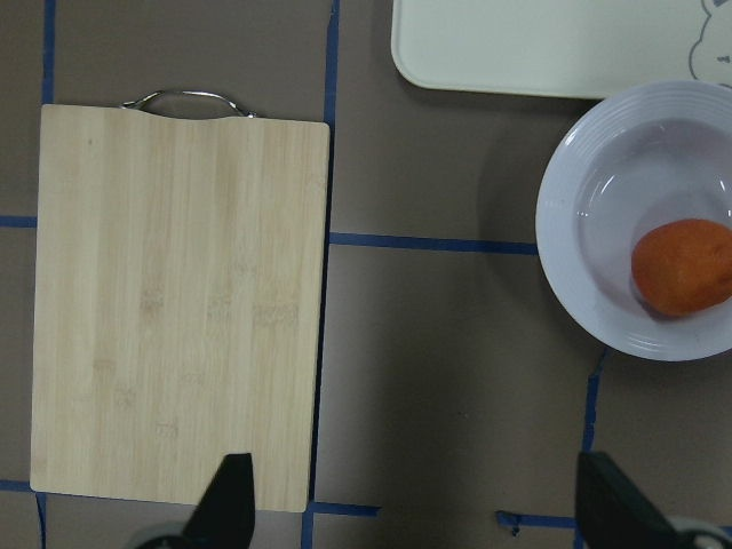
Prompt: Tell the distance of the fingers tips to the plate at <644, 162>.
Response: about 38.9 centimetres

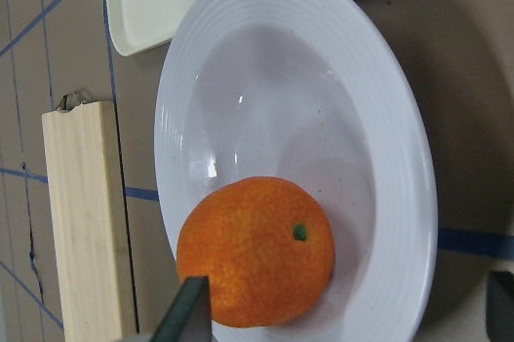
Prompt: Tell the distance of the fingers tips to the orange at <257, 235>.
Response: about 5.1 centimetres

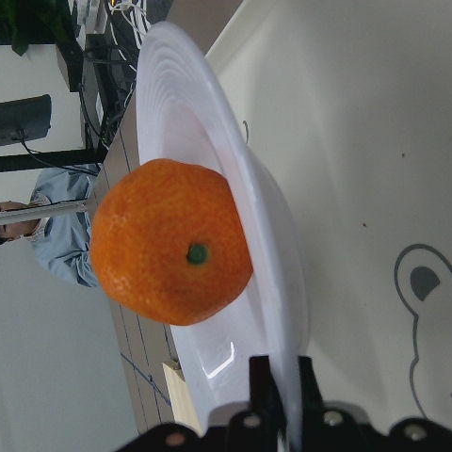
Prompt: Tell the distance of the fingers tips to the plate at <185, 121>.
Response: about 13.9 centimetres

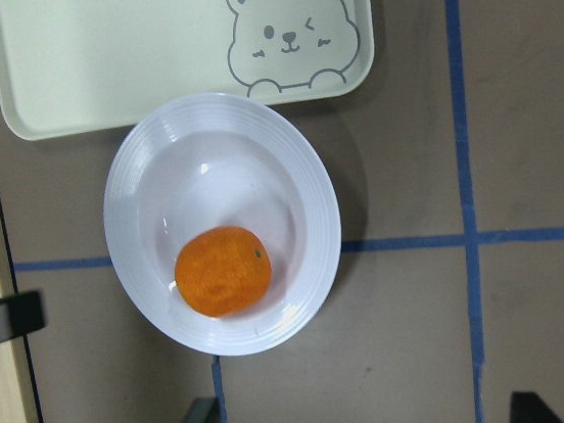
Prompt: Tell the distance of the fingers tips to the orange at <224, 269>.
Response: about 22.7 centimetres

